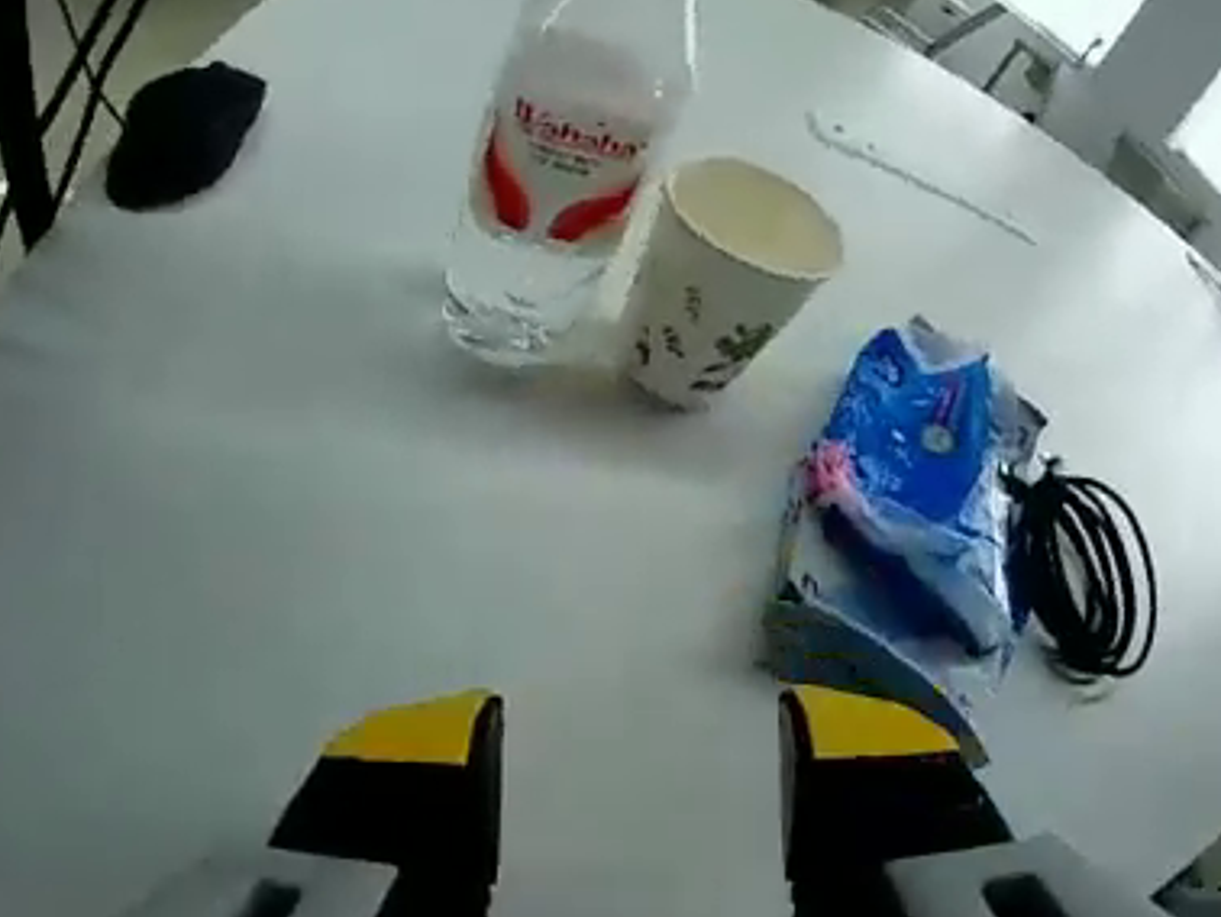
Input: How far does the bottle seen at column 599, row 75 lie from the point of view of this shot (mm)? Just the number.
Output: 164
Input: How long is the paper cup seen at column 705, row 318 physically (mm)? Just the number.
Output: 96
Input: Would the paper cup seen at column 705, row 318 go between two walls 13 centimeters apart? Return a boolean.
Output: True
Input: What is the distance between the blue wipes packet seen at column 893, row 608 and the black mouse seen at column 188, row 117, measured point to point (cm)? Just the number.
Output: 35.1
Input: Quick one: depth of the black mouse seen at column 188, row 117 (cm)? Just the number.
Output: 23.5
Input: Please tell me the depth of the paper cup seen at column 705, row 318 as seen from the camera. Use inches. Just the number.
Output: 9.0
